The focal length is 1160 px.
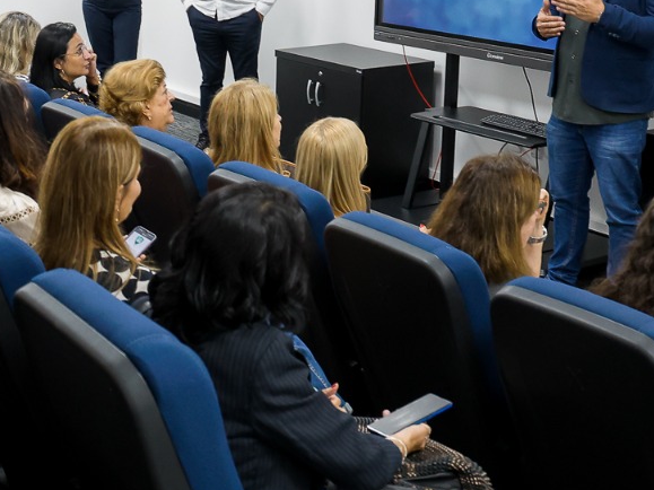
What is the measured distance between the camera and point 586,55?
461cm

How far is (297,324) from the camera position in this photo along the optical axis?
1881 mm

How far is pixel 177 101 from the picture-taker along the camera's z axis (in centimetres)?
840

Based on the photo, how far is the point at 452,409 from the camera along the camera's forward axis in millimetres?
2467

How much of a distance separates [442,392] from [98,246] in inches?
30.0

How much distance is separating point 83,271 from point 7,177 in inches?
24.4

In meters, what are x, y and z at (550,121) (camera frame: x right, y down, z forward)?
(0.88, -0.50, 4.89)

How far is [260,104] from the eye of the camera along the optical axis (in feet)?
11.2

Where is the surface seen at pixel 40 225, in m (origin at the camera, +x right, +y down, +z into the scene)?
(-0.62, -0.04, 2.44)

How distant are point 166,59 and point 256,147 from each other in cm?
559

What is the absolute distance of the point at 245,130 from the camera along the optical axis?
344cm

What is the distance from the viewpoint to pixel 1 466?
10.1 feet

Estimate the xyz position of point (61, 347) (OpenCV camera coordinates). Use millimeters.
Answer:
(-385, 150, 1657)

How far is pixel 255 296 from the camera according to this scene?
1.82 m

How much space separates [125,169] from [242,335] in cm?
67

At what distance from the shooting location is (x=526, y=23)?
5501 mm

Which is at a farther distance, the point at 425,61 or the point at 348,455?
the point at 425,61

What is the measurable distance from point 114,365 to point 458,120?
4372mm

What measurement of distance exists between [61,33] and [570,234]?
7.20 feet
